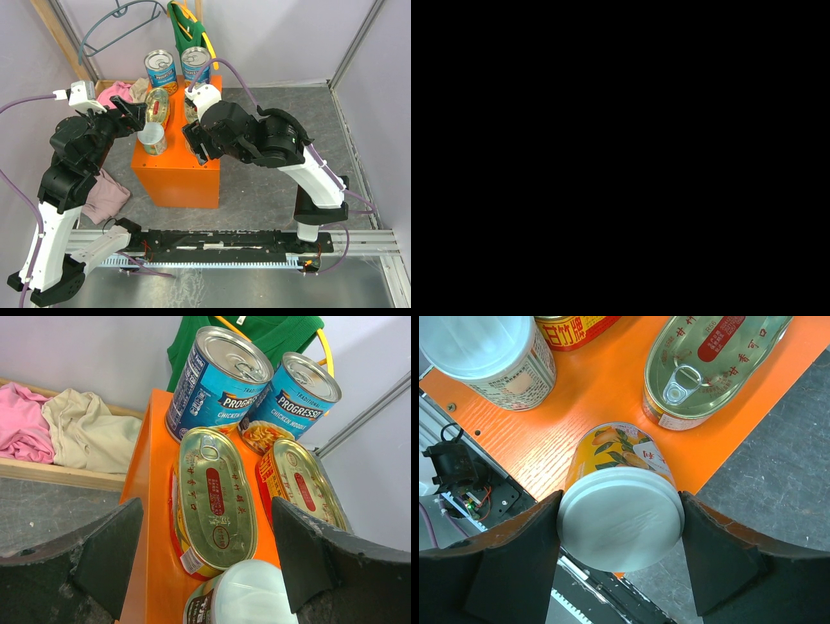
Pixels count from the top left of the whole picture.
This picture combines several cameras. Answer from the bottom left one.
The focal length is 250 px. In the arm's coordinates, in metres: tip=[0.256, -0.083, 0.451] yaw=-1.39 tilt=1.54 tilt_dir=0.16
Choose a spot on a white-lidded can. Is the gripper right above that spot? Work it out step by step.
White-lidded can: pixel (247, 594)
Spot straight below the gripper: (163, 551)
Gap right in the image ≈ 0.039 m
Gap up in the image ≈ -0.044 m
Image right, in the arm's axes = (cos(yaw), sin(yaw)) = (cos(-1.39), sin(-1.39)) = (0.180, -0.984)
Image up, in the arm's axes = (-sin(yaw), cos(yaw)) = (0.984, 0.180)
Move = gap right × image right + gap up × image up = 0.039 × (0.180, -0.984) + (-0.044) × (0.984, 0.180) = (-0.036, -0.046) m
New position = tip + move = (0.256, -0.083) + (-0.036, -0.046) = (0.220, -0.129) m
Length of the move = √((-0.036)² + (-0.046)²) = 0.058 m
Lined up (within 0.02 m)? 0.058 ≥ 0.02, so no
